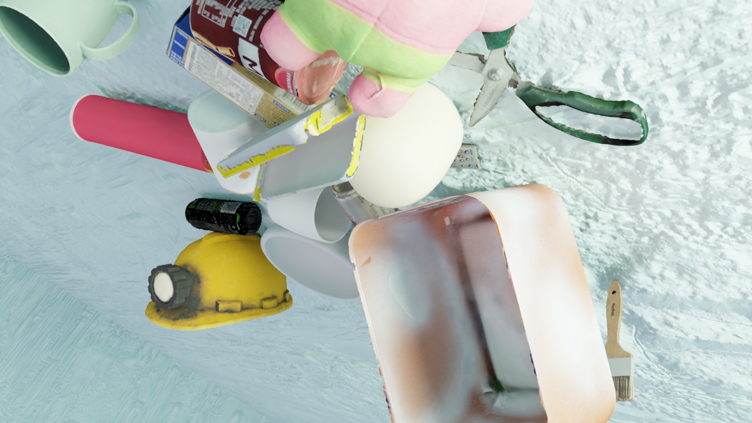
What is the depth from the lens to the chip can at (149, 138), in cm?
71.7
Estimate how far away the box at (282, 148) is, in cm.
50.2
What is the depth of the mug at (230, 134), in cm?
63.2
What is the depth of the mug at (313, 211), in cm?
70.6
